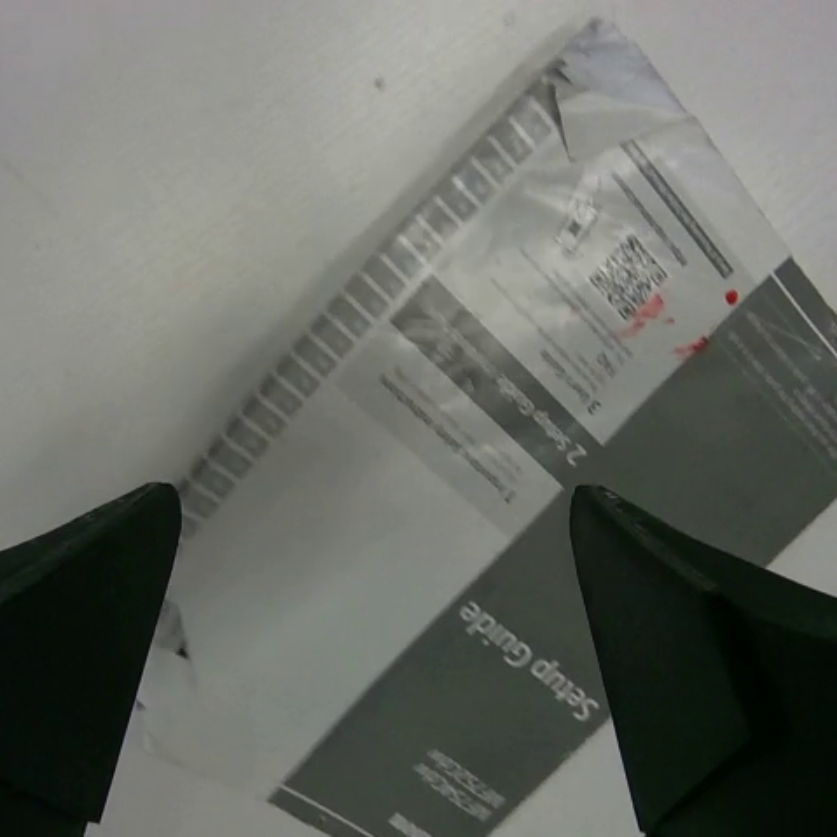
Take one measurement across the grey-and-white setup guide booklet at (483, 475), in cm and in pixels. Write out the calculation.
Actual size ≈ 27.4 cm
Opposite edges: (187, 764), (757, 210)
Size in the image = sqrt((757 - 187)^2 + (764 - 210)^2) = 795 px
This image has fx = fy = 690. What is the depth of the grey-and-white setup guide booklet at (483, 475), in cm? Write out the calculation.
Depth = focal length * actual size / size in the image = 690 * 27.4 / 795 = 23.8 cm
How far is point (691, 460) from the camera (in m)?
0.240
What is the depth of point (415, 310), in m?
0.214
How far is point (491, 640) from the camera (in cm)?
24.6
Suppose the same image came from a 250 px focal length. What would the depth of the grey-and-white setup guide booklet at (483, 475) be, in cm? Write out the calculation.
Depth = focal length * actual size / size in the image = 250 * 27.4 / 795 = 8.6 cm
